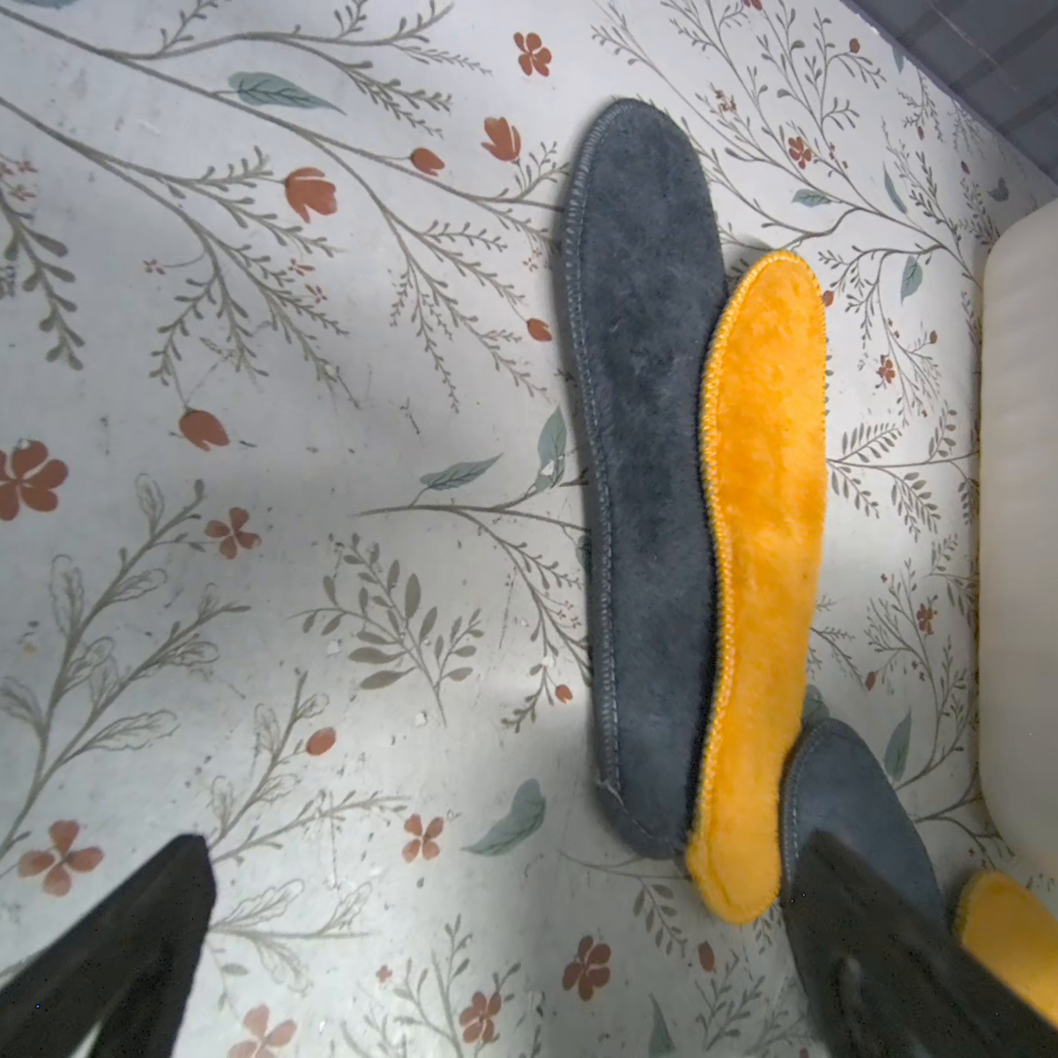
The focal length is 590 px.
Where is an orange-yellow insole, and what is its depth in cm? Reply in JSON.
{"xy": [761, 394], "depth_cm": 23.7}
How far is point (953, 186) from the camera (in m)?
0.348
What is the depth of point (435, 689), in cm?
17.3
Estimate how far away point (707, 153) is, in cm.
25.9
